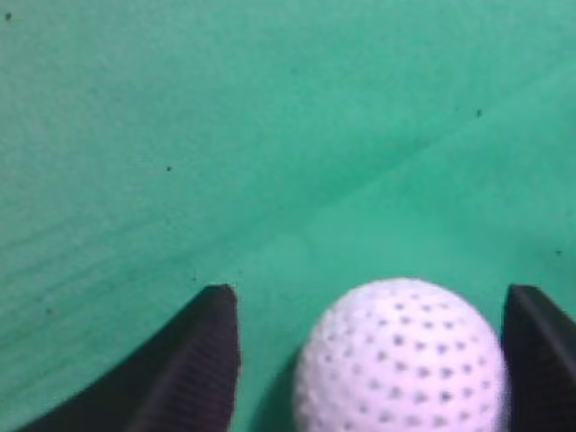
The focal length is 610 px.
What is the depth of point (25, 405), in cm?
12.6
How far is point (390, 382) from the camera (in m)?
0.10
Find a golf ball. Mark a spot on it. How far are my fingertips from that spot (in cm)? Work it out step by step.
Where the fingertips would meet: at (374, 332), depth ≈ 12.0 cm
Golf ball: at (402, 386), depth ≈ 9.7 cm
Forward = object depth - fingertip depth = 9.7 - 12.0 = -2.3 cm
Right of the fingertips ≈ 0.4 cm
Down from the fingertips ≈ 0.2 cm
Straight-line distance = sqrt(forward^2 + right^2 + down^2) = sqrt((-2.3)^2 + 0.4^2 + 0.2^2) = 2.3 cm
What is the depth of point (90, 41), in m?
0.13
